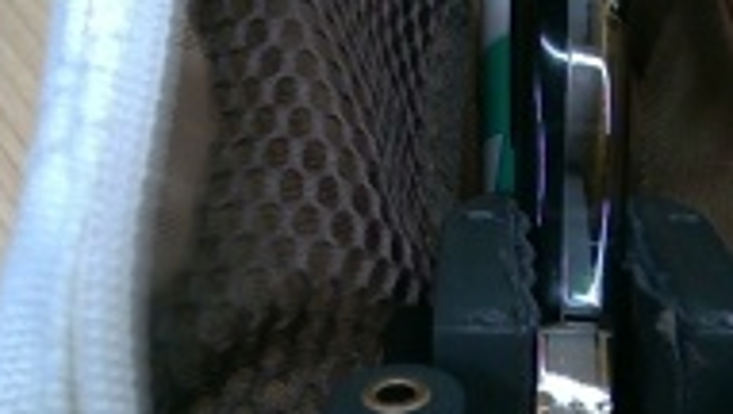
Ranking pixel column 562, row 366 and pixel column 9, row 193 by depth, the farther comes out as pixel column 9, row 193.
The distance from the camera to pixel column 36, row 82 is two hundred thirteen millimetres.
Seen from the camera, pixel column 696, row 300 lies at a depth of seventy-five millimetres.
distance from pixel column 685, row 220 to pixel column 562, row 366 is roughly twenty-two millimetres
In the real scene, pixel column 458, row 354 and pixel column 696, row 300 are separated by twenty-three millimetres, point to point.
